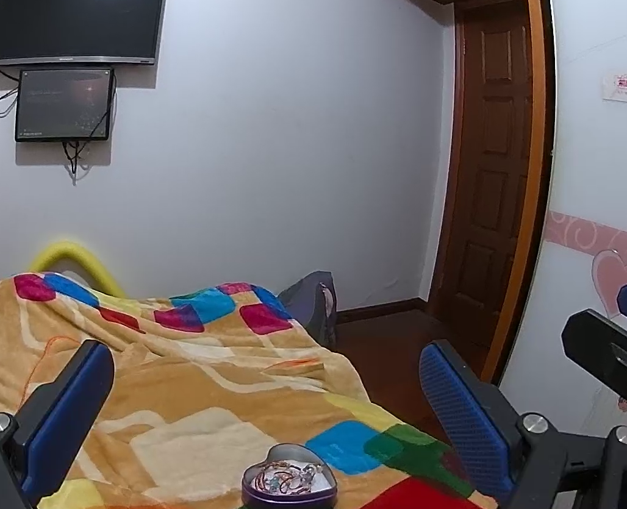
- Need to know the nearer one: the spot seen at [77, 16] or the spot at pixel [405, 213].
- the spot seen at [77, 16]
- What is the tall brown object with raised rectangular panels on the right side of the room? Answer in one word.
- Door
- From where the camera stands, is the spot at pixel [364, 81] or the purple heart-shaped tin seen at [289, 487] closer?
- the purple heart-shaped tin seen at [289, 487]
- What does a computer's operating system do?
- It manages the computer's hardware and lets other programs run on it.
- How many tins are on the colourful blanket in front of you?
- There is one tin on the blanket.
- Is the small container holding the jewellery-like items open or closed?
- It is open, with its contents showing.
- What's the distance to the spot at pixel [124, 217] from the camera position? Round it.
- 1.4 m
